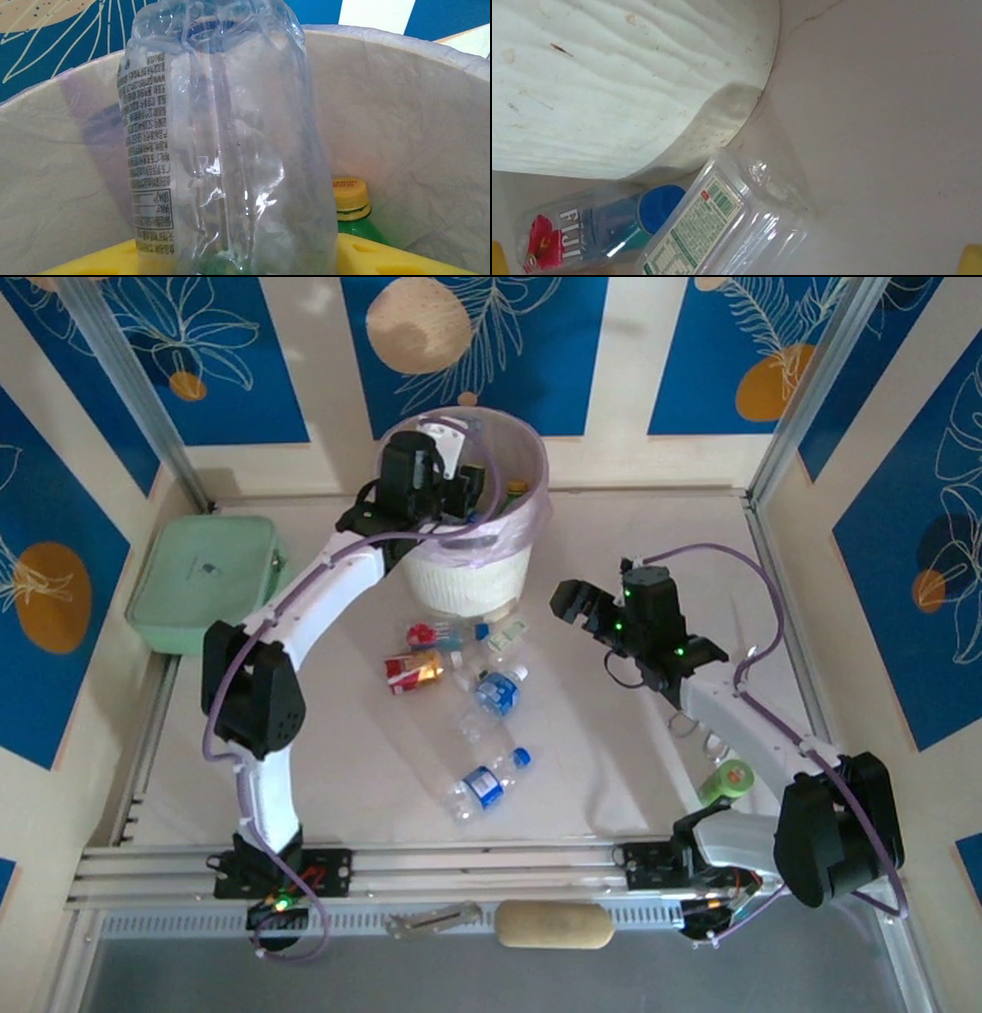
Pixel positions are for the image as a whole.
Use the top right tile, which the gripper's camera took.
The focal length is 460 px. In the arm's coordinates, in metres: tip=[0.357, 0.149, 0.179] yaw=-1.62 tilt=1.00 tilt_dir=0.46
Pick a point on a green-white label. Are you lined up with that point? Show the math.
Green-white label: pixel (693, 244)
Going straight down, the gripper lands at: (940, 272)
Error right in the image: about -0.107 m
Error up in the image: about 0.014 m
Image right, in the arm's axes = (cos(yaw), sin(yaw)) = (cos(-1.62), sin(-1.62)) = (-0.049, -0.999)
Image up, in the arm's axes = (-sin(yaw), cos(yaw)) = (0.999, -0.049)
Move = error right * image right + error up * image up = -0.107 * (-0.049, -0.999) + 0.014 * (0.999, -0.049) = (0.019, 0.106) m
New position = tip + move = (0.357, 0.149) + (0.019, 0.106) = (0.376, 0.255) m
Length of the move = sqrt(0.019^2 + 0.106^2) = 0.108 m
Lined up (within 0.02 m)? 0.108 >= 0.02, so no
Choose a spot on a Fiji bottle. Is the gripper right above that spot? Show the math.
Fiji bottle: pixel (588, 230)
Going straight down, the gripper lands at: (940, 272)
Error right in the image: about -0.206 m
Error up in the image: about 0.026 m
Image right, in the arm's axes = (cos(yaw), sin(yaw)) = (cos(-1.62), sin(-1.62)) = (-0.049, -0.999)
Image up, in the arm's axes = (-sin(yaw), cos(yaw)) = (0.999, -0.049)
Move = error right * image right + error up * image up = -0.206 * (-0.049, -0.999) + 0.026 * (0.999, -0.049) = (0.036, 0.205) m
New position = tip + move = (0.357, 0.149) + (0.036, 0.205) = (0.393, 0.354) m
Length of the move = sqrt(0.036^2 + 0.205^2) = 0.208 m
Lined up (within 0.02 m)? 0.208 >= 0.02, so no
